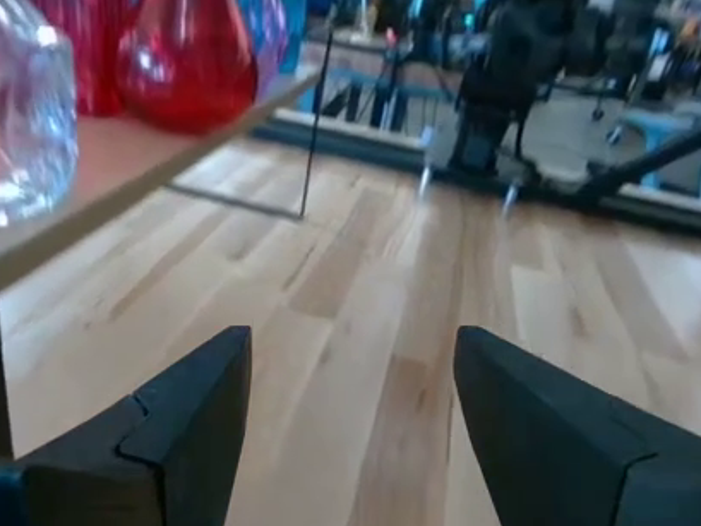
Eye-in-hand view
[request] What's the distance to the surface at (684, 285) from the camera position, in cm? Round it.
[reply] That's 57 cm.
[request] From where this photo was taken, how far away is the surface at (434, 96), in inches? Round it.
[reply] About 66 in from the camera.
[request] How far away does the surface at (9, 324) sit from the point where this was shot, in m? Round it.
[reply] The depth is 0.33 m.
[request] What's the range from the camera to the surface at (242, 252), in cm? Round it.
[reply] 47 cm or so.
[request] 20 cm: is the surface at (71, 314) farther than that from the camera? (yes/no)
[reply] Yes
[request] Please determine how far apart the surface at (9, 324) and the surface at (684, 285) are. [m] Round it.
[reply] They're about 0.59 m apart.
